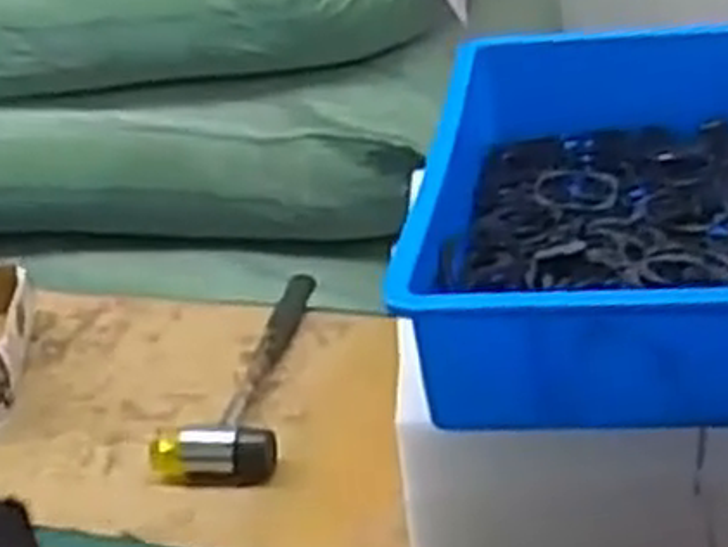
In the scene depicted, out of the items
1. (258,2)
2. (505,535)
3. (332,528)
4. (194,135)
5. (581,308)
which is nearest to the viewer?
(581,308)

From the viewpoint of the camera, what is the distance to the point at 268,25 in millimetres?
1705

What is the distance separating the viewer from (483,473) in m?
0.712

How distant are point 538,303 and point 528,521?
156 millimetres

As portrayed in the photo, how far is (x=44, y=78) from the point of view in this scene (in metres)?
1.860

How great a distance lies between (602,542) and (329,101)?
117.0 centimetres

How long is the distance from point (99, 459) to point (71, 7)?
3.207ft

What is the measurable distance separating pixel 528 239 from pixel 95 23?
1133 mm

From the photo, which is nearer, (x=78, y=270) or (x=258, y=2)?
(x=258, y=2)

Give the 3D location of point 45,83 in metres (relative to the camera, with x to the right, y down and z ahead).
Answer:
(-0.470, -0.281, 1.871)

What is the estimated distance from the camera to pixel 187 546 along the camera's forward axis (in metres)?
0.827

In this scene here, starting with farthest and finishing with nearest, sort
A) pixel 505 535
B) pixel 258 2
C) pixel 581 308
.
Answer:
pixel 258 2
pixel 505 535
pixel 581 308

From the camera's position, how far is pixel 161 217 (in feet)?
6.413

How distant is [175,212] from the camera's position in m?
1.939

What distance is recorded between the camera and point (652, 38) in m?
0.978

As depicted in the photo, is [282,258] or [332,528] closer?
[332,528]

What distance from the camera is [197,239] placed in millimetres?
1953

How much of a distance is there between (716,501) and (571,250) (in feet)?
0.592

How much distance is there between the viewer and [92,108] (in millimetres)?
1923

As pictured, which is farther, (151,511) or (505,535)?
(151,511)

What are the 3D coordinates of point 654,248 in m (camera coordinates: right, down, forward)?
(0.187, -0.016, 0.787)

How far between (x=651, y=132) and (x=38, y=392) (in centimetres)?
53.2

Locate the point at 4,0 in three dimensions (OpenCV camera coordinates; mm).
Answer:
(-495, -376, 1744)
